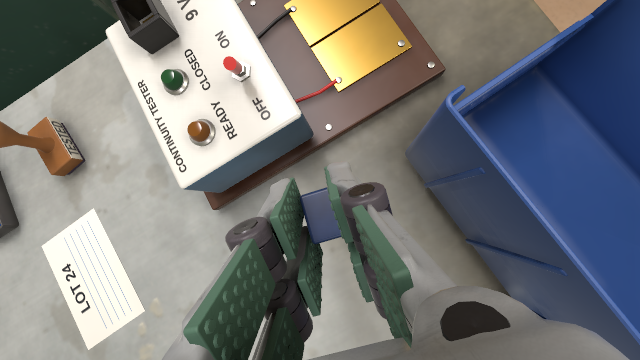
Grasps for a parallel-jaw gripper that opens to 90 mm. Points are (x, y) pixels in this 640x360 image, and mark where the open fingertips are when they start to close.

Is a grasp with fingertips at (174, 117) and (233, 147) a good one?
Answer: Yes

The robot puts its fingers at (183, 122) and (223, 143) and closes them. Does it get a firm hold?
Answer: Yes

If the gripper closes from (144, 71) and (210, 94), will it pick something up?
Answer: Yes

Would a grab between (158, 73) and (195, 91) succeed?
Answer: Yes

